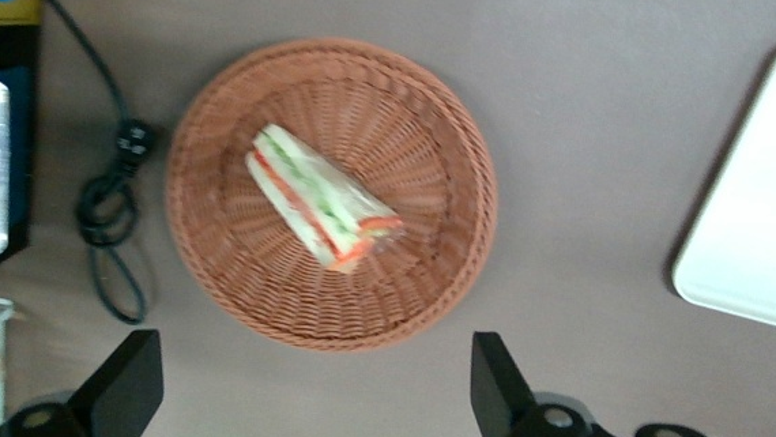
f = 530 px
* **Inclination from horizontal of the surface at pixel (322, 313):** 54°
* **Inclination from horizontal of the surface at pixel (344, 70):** 60°
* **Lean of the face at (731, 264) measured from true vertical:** 89°
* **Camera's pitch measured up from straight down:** 21°
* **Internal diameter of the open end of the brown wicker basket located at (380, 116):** 27.9 centimetres
